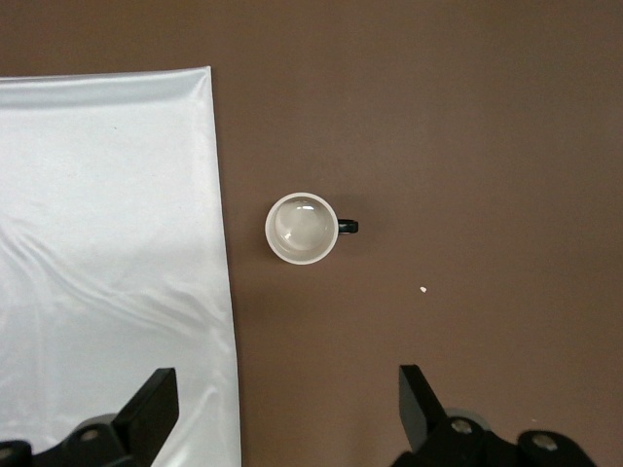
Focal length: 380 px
point [461, 70] camera distance: 554 millimetres
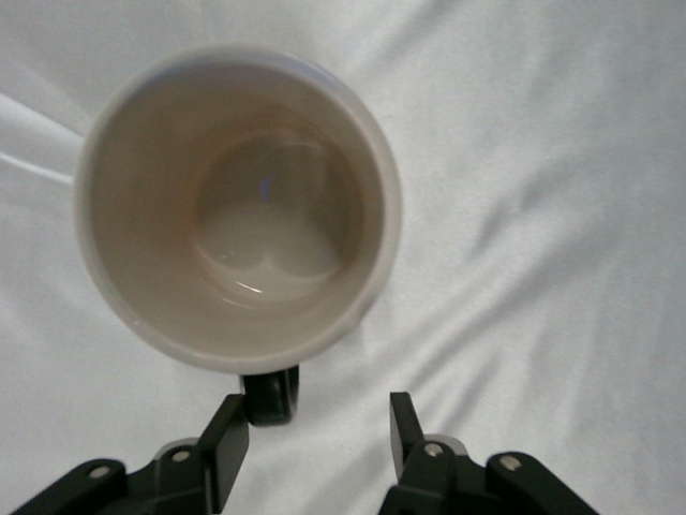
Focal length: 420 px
point [571, 205] camera distance: 206 millimetres
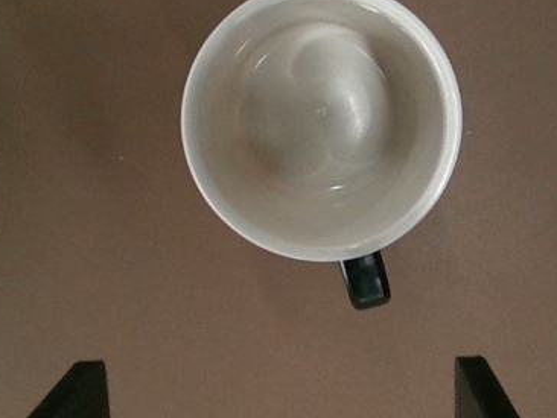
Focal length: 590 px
point [481, 5] camera distance: 266 millimetres
